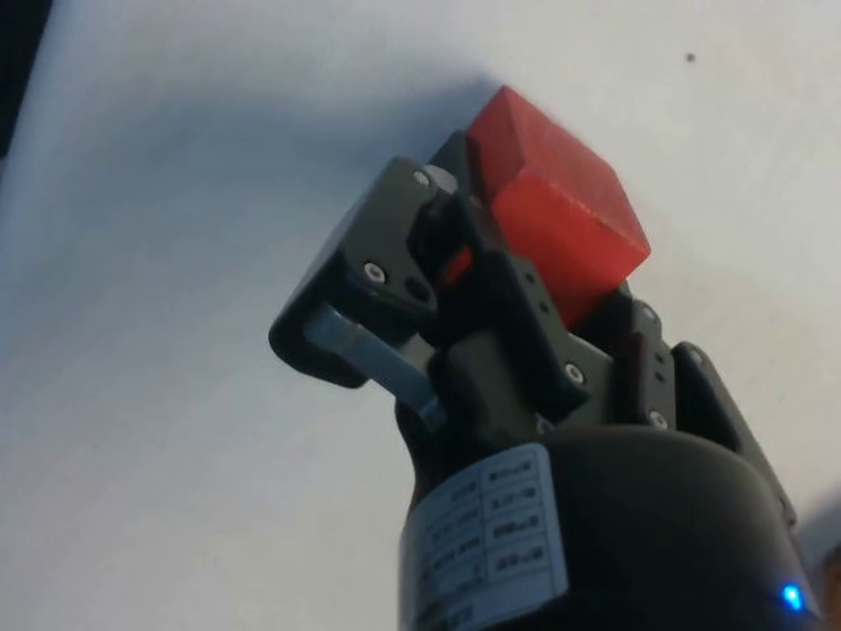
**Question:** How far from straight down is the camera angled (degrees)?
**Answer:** 43

